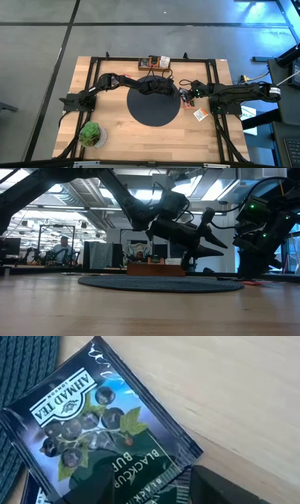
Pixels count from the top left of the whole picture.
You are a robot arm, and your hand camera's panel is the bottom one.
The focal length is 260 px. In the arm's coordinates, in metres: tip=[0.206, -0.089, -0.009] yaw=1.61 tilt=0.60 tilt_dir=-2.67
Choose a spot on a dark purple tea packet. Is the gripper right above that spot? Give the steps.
Dark purple tea packet: pixel (91, 425)
Spot straight below the gripper: (156, 481)
Offset right in the picture ≈ -0.028 m
Offset up in the picture ≈ 0.025 m
Picture right, in the arm's axes = (cos(yaw), sin(yaw)) = (cos(1.61), sin(1.61)) = (-0.039, 0.999)
Picture up, in the arm's axes = (-sin(yaw), cos(yaw)) = (-0.999, -0.039)
Move = offset right · picture right + offset up · picture up = -0.028 · (-0.039, 0.999) + 0.025 · (-0.999, -0.039) = (-0.024, -0.029) m
New position = tip + move = (0.206, -0.089) + (-0.024, -0.029) = (0.182, -0.118) m
Distance to move = √((-0.024)² + (-0.029)²) = 0.038 m
Lined up (within 0.02 m)? 0.038 ≥ 0.02, so no
